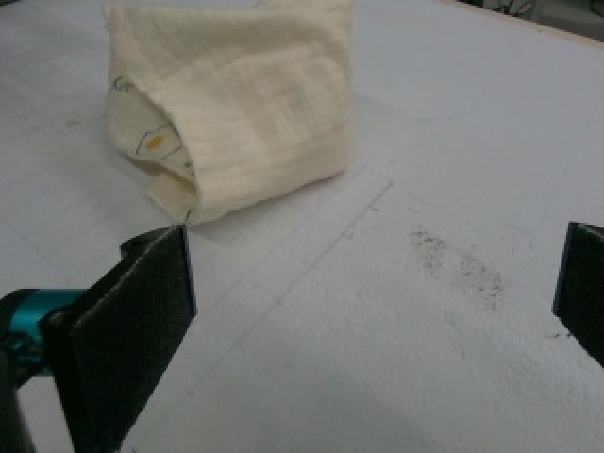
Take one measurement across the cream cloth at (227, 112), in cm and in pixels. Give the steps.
True span ≈ 12.9 cm
Edge pixels: (109, 115), (348, 109)
Span in the image = √((348 - 109)² + (115 - 109)²) = 239 px
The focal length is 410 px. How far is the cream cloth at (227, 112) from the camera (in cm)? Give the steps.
Distance from the camera = focal length × true span / span in the image = 410 × 12.9 / 239 = 22.1 cm
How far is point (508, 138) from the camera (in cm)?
25.9
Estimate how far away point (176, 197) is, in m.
0.214
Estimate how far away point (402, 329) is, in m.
0.169
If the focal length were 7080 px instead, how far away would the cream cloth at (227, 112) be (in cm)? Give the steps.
Distance from the camera = focal length × true span / span in the image = 7080 × 12.9 / 239 = 382.1 cm
